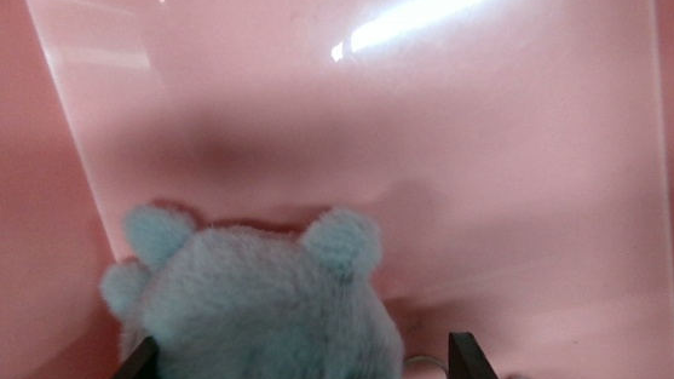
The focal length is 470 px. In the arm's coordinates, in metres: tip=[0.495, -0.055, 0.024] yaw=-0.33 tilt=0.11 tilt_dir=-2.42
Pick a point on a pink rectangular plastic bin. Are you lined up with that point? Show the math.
Pink rectangular plastic bin: pixel (477, 62)
Spot straight below the gripper: (310, 343)
Offset right in the image ≈ 0.059 m
Offset up in the image ≈ 0.095 m
Image right, in the arm's axes = (cos(yaw), sin(yaw)) = (cos(-0.33), sin(-0.33)) = (0.946, -0.324)
Image up, in the arm's axes = (-sin(yaw), cos(yaw)) = (0.324, 0.946)
Move = offset right * image right + offset up * image up = 0.059 * (0.946, -0.324) + 0.095 * (0.324, 0.946) = (0.087, 0.071) m
Target = tip + move = (0.495, -0.055) + (0.087, 0.071) = (0.582, 0.016) m
Distance to move = sqrt(0.087^2 + 0.071^2) = 0.112 m
Lined up (within 0.02 m)? 0.112 >= 0.02, so no
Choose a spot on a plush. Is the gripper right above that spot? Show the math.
Plush: pixel (275, 334)
Spot straight below the gripper: (310, 343)
Offset right in the image ≈ -0.006 m
Offset up in the image ≈ 0.024 m
Image right, in the arm's axes = (cos(yaw), sin(yaw)) = (cos(-0.33), sin(-0.33)) = (0.946, -0.324)
Image up, in the arm's axes = (-sin(yaw), cos(yaw)) = (0.324, 0.946)
Move = offset right * image right + offset up * image up = -0.006 * (0.946, -0.324) + 0.024 * (0.324, 0.946) = (0.002, 0.025) m
Target = tip + move = (0.495, -0.055) + (0.002, 0.025) = (0.497, -0.030) m
Distance to move = sqrt(0.002^2 + 0.025^2) = 0.025 m
Lined up (within 0.02 m)? 0.025 >= 0.02, so no
